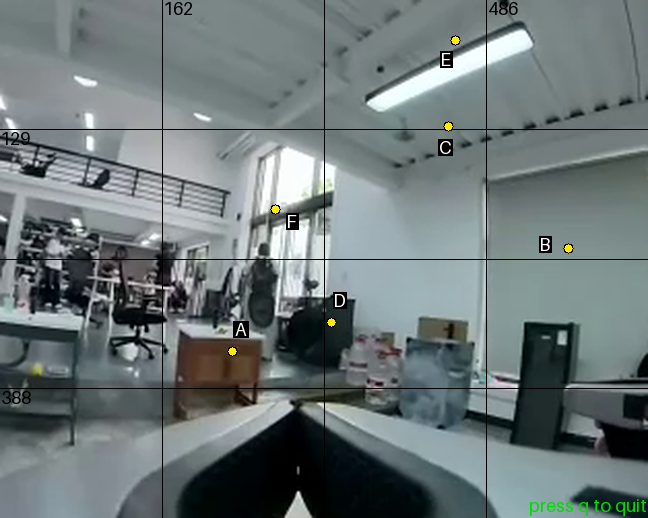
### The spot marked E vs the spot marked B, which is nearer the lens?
the spot marked E

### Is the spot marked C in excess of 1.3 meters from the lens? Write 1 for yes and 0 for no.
1

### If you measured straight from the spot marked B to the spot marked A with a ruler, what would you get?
3.30 meters

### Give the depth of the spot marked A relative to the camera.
2.29 meters

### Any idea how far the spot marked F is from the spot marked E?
5.06 meters

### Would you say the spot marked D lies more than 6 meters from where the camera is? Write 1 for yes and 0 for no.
0

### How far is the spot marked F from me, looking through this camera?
6.51 meters

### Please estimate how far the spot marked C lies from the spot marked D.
2.63 meters

